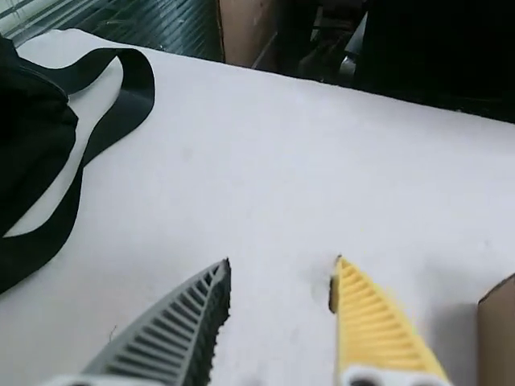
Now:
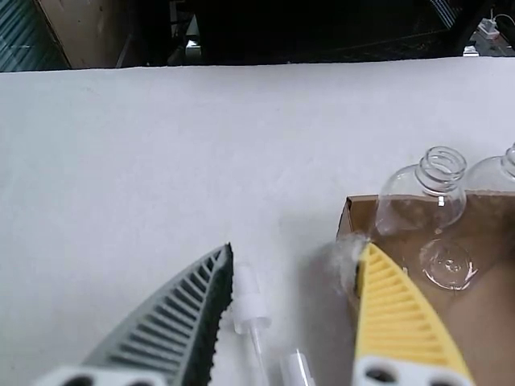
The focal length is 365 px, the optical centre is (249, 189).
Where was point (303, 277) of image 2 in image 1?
[440, 329]
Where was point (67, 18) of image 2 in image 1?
[233, 7]
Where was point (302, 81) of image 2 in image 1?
[472, 134]
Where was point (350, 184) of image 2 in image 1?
[503, 253]
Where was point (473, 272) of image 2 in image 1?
out of view
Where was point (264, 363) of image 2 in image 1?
out of view
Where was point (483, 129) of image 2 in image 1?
out of view
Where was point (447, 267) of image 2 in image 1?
out of view
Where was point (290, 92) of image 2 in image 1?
[457, 142]
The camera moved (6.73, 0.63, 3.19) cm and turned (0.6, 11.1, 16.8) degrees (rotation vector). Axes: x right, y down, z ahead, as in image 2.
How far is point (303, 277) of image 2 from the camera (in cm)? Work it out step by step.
Same point in image 1: (440, 329)
Lens distortion: small
With the camera's turn undone = (440, 329) rotated by (-0.6, -11.1, -16.8) degrees = (388, 275)
Disparity in x = 388 - 303 = 85 px
Pixels from centre = 388 - 249 = 139 px
Depth = (focal length * move right - pixels from centre * move ahead) / disparity = (365 * 6.73 - 139 * 3.19) / 85 = (2456.45 - 443.41) / 85 = 2013.04 / 85 = 23.7 cm
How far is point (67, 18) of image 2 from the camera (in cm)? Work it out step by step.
Same point in image 1: (233, 7)
Lens distortion: small
With the camera's turn undone = (233, 7) rotated by (-0.6, -11.1, -16.8) degrees = (108, 28)
Disparity in x = 108 - 67 = 41 px
Pixels from centre = 108 - 249 = -141 px
Depth = (focal length * move right - pixels from centre * move ahead) / disparity = (365 * 6.73 - (-141) * 3.19) / 41 = (2456.45 - (-449.79)) / 41 = 2906.24 / 41 = 70.9 cm
